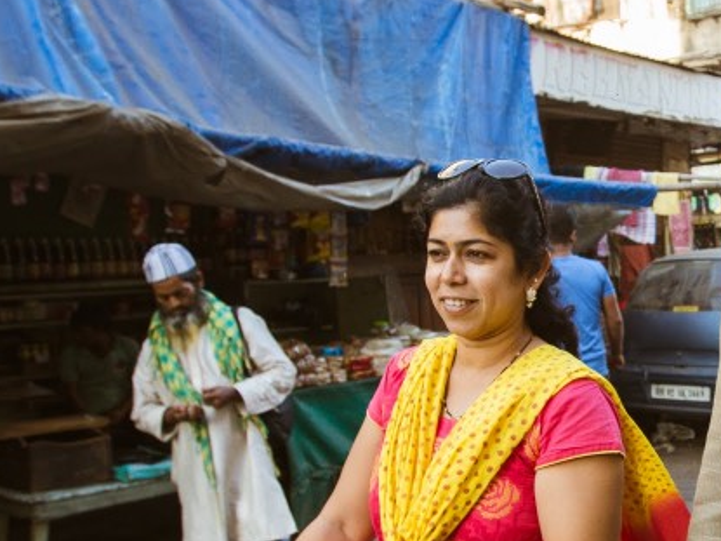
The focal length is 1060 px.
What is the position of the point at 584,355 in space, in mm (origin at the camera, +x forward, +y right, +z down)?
(7020, 1511, 567)

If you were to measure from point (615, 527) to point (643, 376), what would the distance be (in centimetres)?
809

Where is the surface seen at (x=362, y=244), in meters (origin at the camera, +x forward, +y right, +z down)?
(10.40, 0.04, -0.23)

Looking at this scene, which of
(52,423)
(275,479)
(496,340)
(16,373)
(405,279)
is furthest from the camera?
(405,279)

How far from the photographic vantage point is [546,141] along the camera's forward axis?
42.3 feet

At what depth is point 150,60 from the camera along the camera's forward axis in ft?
22.1

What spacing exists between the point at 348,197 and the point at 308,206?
0.84ft

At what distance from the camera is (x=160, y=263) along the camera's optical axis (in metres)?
5.21

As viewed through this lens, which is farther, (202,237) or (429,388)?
(202,237)

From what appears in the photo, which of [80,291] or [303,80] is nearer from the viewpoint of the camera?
[303,80]

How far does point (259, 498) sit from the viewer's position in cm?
532

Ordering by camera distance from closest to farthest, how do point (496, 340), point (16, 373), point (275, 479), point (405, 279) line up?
point (496, 340) → point (275, 479) → point (16, 373) → point (405, 279)

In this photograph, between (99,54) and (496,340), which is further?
(99,54)

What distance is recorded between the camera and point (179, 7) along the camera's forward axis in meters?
7.19

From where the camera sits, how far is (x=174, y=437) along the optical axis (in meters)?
5.37

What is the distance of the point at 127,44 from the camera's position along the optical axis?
670 centimetres

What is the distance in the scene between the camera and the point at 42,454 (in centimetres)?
606

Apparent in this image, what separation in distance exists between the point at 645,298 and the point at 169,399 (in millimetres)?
6126

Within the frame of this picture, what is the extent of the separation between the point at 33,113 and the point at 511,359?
3920mm

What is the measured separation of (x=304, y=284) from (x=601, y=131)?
452 centimetres

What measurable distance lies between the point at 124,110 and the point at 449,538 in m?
4.18

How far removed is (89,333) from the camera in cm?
876

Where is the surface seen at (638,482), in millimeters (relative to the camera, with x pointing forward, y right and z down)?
(1994, 543, 413)
